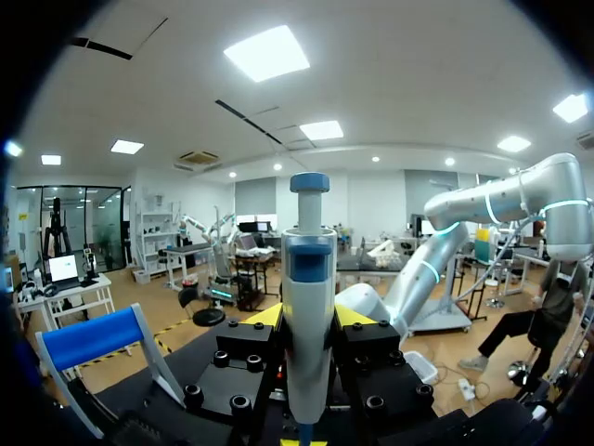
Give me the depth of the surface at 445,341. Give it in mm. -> The z-distance from the camera to the surface at 445,341 is 1395 mm.
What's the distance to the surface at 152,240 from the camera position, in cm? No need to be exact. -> From where the picture was taken, the surface at 152,240 is about 364 cm away.
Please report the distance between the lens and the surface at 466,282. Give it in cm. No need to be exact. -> The estimated depth of the surface at 466,282 from the camera is 284 cm.
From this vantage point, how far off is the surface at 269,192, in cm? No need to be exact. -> The surface at 269,192 lies at roughly 572 cm from the camera.
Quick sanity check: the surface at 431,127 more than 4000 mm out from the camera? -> no
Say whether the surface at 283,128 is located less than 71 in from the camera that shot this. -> no
